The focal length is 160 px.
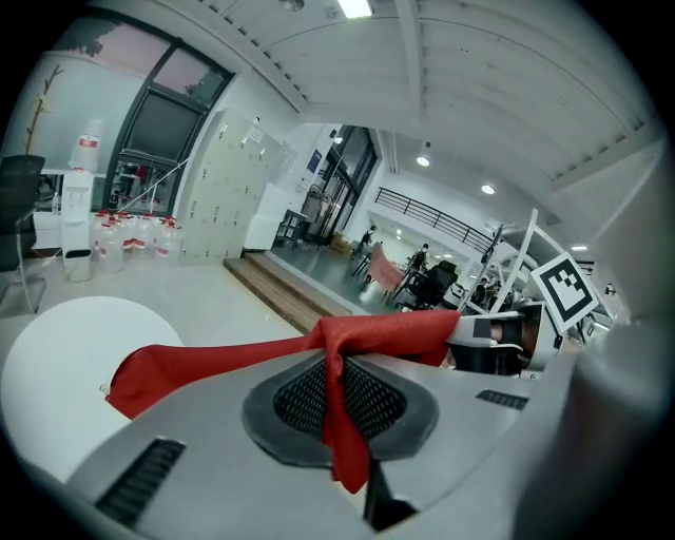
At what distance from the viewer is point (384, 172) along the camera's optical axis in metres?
5.976

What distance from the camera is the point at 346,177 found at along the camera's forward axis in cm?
450.8

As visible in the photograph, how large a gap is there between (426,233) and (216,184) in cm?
640.2

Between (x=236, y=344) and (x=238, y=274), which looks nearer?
(x=236, y=344)

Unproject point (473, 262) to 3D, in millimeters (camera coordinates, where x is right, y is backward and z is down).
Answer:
(5278, -4792, -424)

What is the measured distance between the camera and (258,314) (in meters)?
1.419

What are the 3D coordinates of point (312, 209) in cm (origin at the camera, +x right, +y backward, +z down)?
(-42.7, -334.9, -141.8)

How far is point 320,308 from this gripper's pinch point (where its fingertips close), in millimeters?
1621

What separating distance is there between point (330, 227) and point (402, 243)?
10.200ft

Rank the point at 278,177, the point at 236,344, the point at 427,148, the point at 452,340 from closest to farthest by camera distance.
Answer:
1. the point at 452,340
2. the point at 236,344
3. the point at 278,177
4. the point at 427,148

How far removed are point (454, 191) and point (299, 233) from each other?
20.339ft

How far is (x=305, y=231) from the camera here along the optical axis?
4.154 meters

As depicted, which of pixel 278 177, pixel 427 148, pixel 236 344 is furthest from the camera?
pixel 427 148

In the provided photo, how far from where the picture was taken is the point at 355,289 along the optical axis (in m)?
2.458

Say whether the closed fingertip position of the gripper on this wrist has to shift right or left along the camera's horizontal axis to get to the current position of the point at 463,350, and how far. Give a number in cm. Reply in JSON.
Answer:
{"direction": "right", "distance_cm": 14.4}

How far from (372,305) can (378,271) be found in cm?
56.5

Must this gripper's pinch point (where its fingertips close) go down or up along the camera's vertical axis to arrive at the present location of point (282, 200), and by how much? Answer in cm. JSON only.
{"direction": "up", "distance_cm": 113.8}

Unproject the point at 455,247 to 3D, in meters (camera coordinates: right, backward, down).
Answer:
(4.652, -5.087, -0.988)

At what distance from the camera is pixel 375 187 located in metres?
5.975

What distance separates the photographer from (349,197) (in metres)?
5.349

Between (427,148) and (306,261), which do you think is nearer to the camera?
(306,261)

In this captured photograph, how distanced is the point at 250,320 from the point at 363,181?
20.125 ft

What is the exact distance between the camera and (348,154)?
401.0 cm

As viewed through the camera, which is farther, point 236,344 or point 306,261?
point 306,261

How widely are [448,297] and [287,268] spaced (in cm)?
504.9

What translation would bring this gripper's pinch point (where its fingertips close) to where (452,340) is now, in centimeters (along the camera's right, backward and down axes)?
(12.9, -3.6, 2.2)

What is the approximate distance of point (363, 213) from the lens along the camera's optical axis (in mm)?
6102
